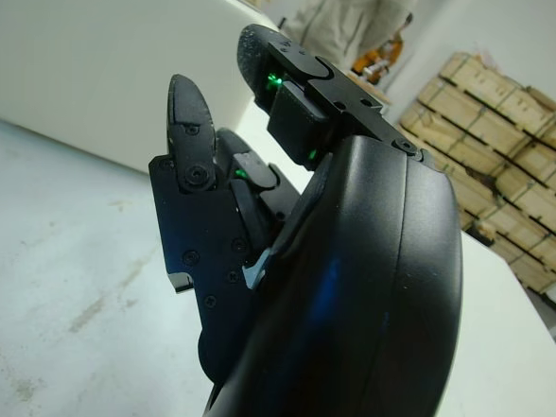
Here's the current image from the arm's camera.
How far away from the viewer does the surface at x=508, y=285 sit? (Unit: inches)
19.8 inches.
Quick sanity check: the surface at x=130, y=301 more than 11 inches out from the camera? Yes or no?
No.
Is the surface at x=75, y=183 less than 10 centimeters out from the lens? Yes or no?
No.
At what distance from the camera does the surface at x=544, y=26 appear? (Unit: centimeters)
201.0 centimeters.
